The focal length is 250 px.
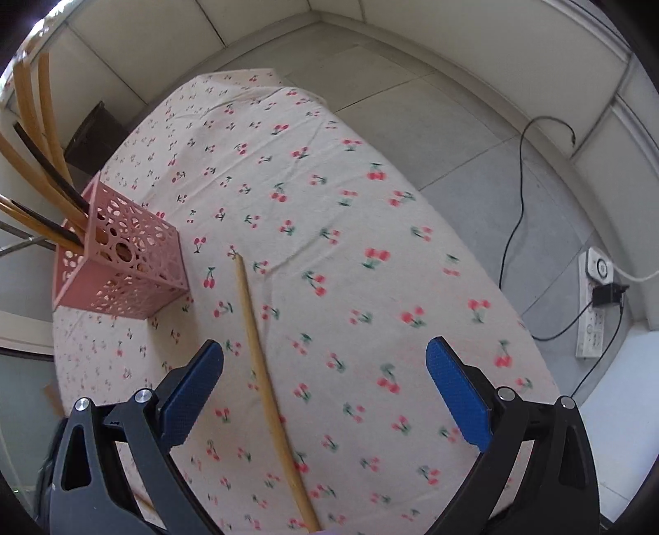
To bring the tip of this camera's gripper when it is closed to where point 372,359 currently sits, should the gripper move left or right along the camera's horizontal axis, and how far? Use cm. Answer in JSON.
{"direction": "right", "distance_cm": 2.8}

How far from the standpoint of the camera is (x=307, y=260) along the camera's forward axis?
0.561ft

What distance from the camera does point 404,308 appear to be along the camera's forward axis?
0.490 feet

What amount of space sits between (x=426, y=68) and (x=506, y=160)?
38.3 cm

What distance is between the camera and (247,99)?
237 millimetres

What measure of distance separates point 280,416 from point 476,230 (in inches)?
16.90

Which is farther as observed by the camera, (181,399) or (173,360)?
(173,360)

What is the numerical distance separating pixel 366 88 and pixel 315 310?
0.644 metres

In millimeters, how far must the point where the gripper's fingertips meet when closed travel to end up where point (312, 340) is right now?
31

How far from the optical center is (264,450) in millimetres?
145

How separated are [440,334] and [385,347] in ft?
0.113

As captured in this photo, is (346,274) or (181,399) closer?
(181,399)

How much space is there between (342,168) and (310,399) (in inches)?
6.53

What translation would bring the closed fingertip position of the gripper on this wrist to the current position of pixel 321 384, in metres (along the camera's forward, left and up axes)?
(0.021, 0.004, -0.034)

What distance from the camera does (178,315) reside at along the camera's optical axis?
18.7 centimetres

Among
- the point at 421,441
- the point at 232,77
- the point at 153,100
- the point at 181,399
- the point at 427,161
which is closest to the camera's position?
the point at 181,399

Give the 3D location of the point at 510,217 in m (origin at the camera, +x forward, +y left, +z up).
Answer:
(0.385, -0.357, 0.105)

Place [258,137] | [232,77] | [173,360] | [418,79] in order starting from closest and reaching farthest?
[173,360]
[258,137]
[232,77]
[418,79]

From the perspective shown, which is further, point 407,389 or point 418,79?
point 418,79

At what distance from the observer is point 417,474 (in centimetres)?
11.9

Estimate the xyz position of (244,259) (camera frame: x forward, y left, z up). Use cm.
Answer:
(18.3, 6.0, 1.0)

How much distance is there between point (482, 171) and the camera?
1.372 ft

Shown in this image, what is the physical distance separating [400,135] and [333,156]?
39.0cm

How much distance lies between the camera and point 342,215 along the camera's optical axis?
0.173 m

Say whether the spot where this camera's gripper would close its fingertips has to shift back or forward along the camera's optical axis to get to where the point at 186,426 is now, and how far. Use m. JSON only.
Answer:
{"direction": "back", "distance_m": 0.061}

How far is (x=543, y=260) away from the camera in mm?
350

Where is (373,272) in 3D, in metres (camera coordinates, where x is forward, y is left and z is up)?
(0.159, -0.031, 0.000)
